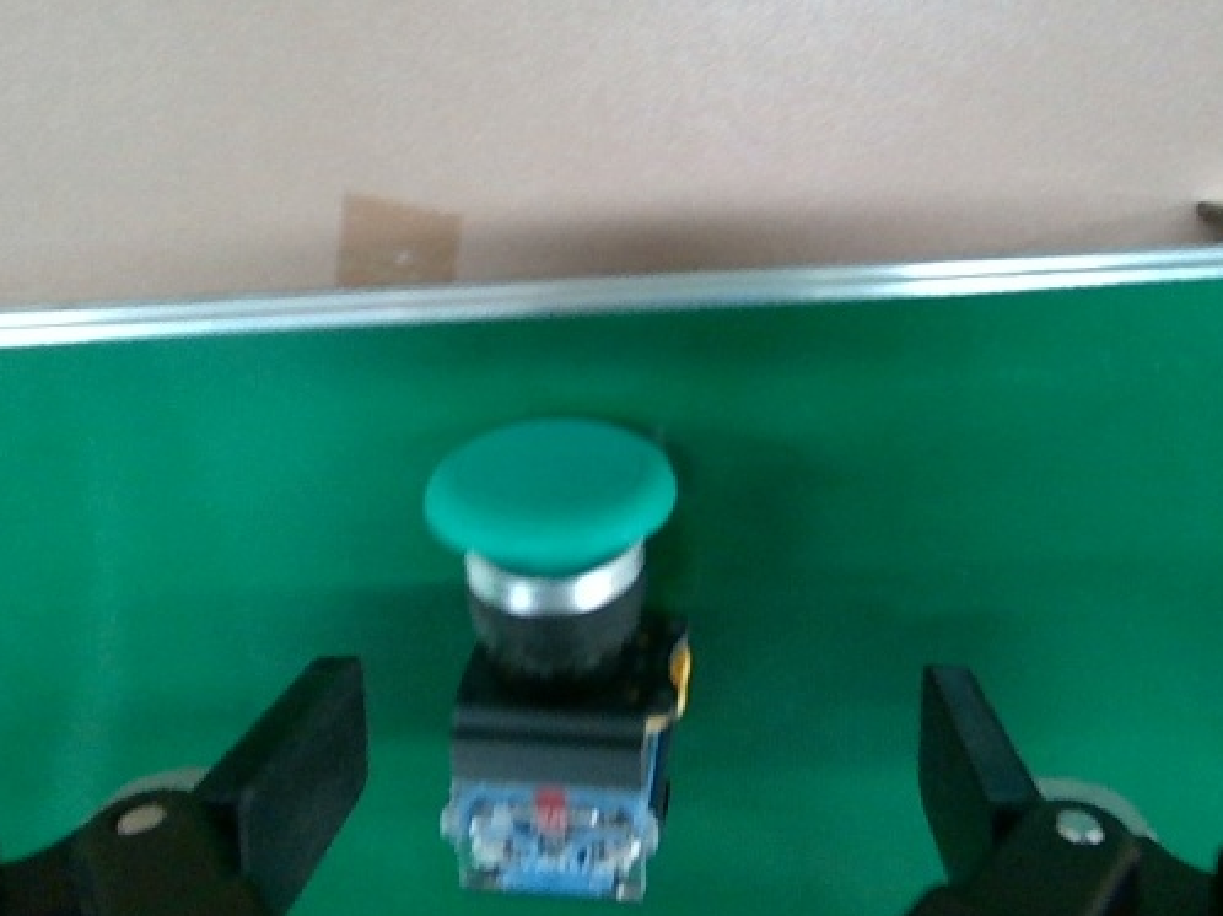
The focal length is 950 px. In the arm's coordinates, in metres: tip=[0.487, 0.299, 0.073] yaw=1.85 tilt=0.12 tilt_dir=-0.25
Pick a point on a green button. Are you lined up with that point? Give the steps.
Green button: pixel (553, 661)
Going straight down, the gripper lands at: (651, 688)
Offset right in the picture ≈ -0.013 m
Offset up in the picture ≈ 0.011 m
Picture right, in the arm's axes = (cos(yaw), sin(yaw)) = (cos(1.85), sin(1.85)) = (-0.276, 0.961)
Picture up, in the arm's axes = (-sin(yaw), cos(yaw)) = (-0.961, -0.276)
Move = offset right * picture right + offset up * picture up = -0.013 * (-0.276, 0.961) + 0.011 * (-0.961, -0.276) = (-0.007, -0.016) m
Goal = tip + move = (0.487, 0.299) + (-0.007, -0.016) = (0.480, 0.283) m
Distance to move = sqrt((-0.007)^2 + (-0.016)^2) = 0.017 m
Lined up (within 0.02 m)? 0.017 < 0.02, so yes
